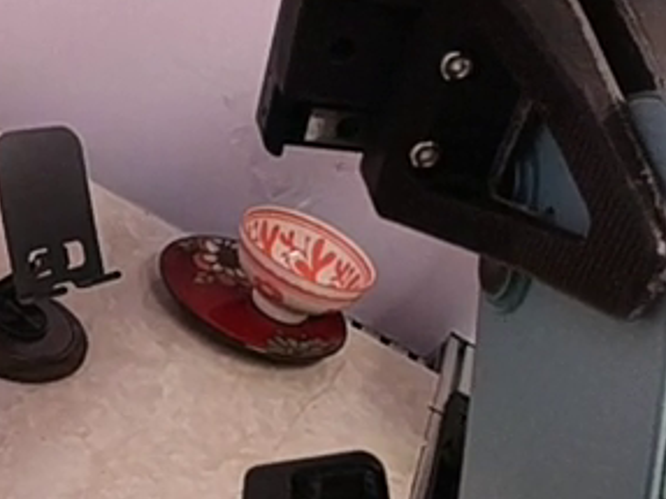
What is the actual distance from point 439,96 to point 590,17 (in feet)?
0.114

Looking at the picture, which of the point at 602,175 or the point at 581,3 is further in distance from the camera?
the point at 581,3

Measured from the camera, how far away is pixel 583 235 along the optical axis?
139 mm

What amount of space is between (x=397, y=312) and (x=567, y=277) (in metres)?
0.655

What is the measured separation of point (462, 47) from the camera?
0.517 ft

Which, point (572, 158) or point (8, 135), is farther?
point (8, 135)

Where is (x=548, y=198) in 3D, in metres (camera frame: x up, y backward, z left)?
(0.010, -0.155, -0.042)

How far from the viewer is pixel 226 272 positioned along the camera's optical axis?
0.673 metres

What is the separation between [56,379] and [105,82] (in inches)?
15.47

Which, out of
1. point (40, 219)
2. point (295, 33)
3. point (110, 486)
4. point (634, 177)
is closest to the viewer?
point (634, 177)

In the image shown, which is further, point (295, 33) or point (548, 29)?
point (295, 33)

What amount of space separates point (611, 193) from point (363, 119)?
0.080m

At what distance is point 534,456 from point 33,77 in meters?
0.759

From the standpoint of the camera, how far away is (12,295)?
0.496 m

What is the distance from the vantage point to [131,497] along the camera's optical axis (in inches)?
16.55

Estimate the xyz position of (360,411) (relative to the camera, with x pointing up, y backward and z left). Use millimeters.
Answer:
(-120, -598, -21)

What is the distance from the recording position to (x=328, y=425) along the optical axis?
22.23 inches

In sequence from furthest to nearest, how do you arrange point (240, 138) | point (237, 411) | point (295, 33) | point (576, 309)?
point (240, 138), point (237, 411), point (295, 33), point (576, 309)

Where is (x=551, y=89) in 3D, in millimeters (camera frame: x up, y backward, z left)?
(28, -137, -37)

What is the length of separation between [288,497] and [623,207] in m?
0.071

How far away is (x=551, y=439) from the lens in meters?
0.148

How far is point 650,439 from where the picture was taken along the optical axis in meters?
0.119

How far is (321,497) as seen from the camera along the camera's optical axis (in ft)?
0.447
